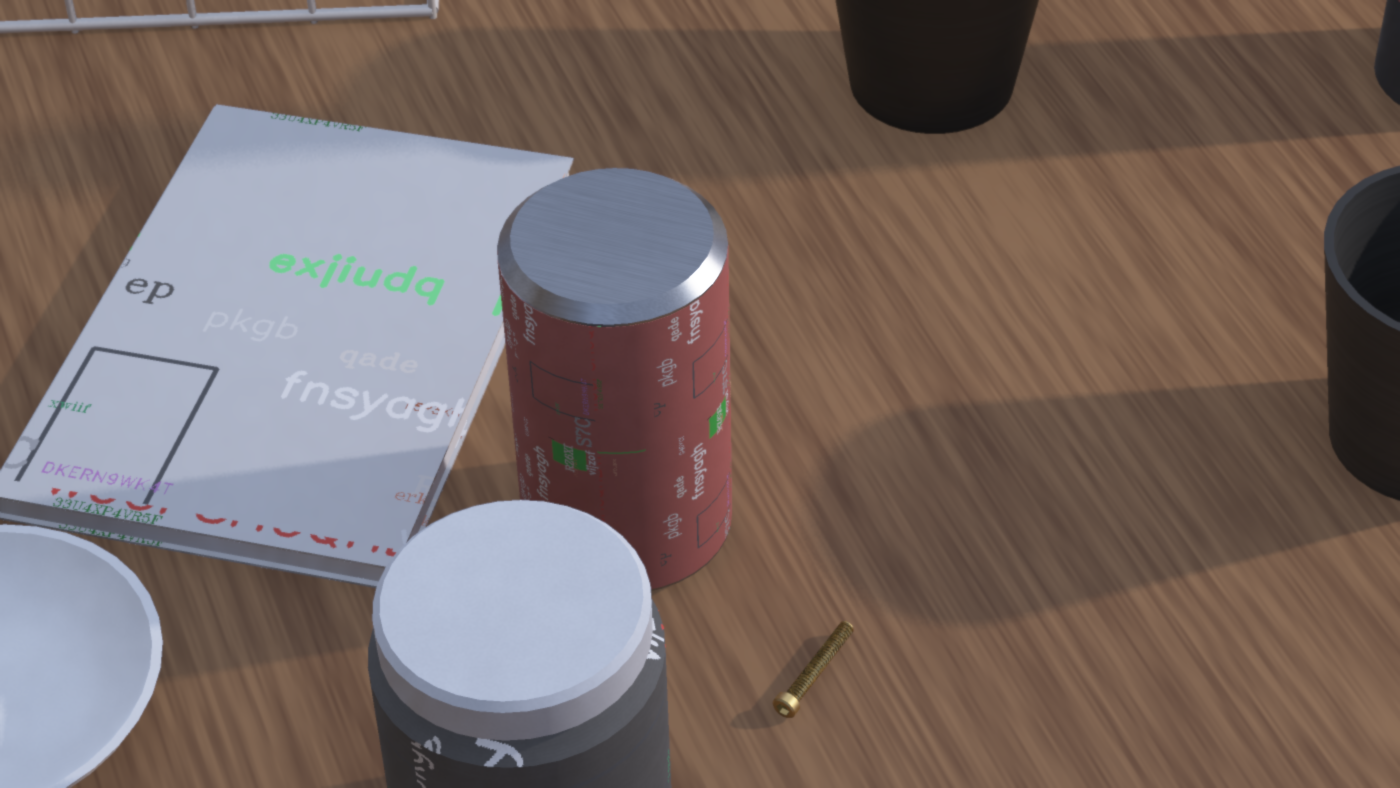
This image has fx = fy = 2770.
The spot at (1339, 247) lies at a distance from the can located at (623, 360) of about 23.6 centimetres.
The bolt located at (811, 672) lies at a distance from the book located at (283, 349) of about 21.8 centimetres.
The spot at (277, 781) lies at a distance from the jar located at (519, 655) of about 14.5 centimetres.
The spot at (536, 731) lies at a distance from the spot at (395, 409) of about 23.0 centimetres.
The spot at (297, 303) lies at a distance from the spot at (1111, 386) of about 27.3 centimetres.
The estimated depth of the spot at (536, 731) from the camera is 68.7 centimetres.
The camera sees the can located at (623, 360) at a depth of 77.7 centimetres.
